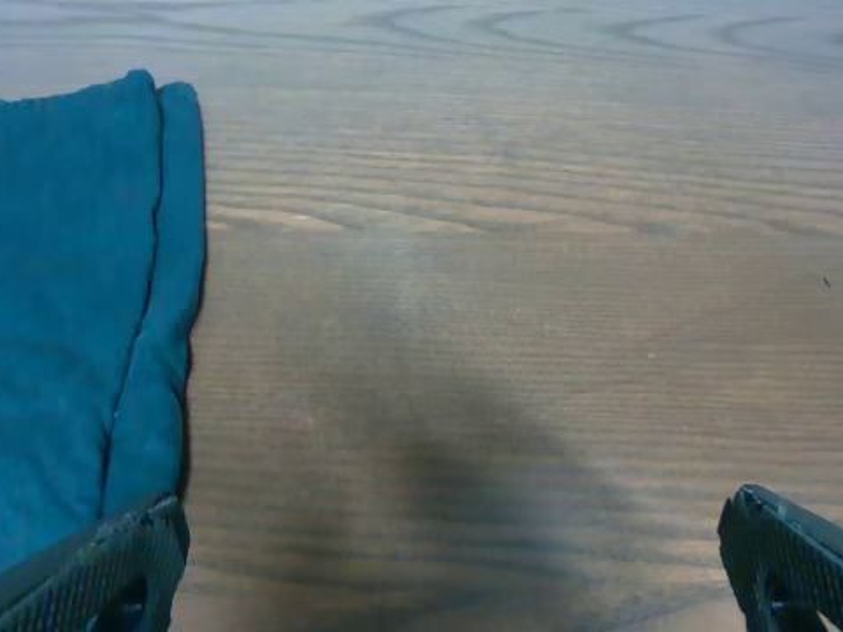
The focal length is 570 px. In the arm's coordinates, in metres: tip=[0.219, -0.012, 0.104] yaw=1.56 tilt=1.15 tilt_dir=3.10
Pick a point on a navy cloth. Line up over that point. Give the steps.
Navy cloth: at (48, 186)
Where the gripper would land: below the image
Error right in the image ~ -0.212 m
Error up in the image ~ 0.212 m
Image right, in the arm's axes = (cos(yaw), sin(yaw)) = (cos(1.56), sin(1.56)) = (0.011, 1.000)
Image up, in the arm's axes = (-sin(yaw), cos(yaw)) = (-1.000, 0.011)
Move = error right * image right + error up * image up = -0.212 * (0.011, 1.000) + 0.212 * (-1.000, 0.011) = (-0.214, -0.210) m
New position = tip + move = (0.219, -0.012) + (-0.214, -0.210) = (0.005, -0.222) m
Distance to move = sqrt((-0.214)**2 + (-0.210)**2) = 0.300 m
Already lined up (within 0.02 m)? 0.300 >= 0.02, so no
